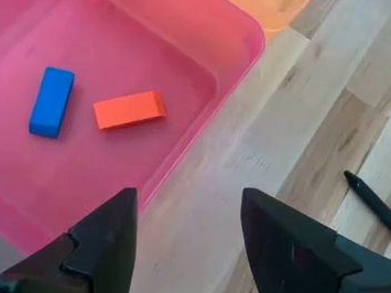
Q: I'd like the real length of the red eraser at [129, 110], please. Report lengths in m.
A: roughly 0.050 m
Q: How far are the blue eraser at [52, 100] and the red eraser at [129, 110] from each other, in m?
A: roughly 0.055 m
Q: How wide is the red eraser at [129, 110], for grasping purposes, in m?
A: roughly 0.020 m
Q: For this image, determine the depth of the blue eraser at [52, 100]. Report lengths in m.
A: roughly 0.251 m
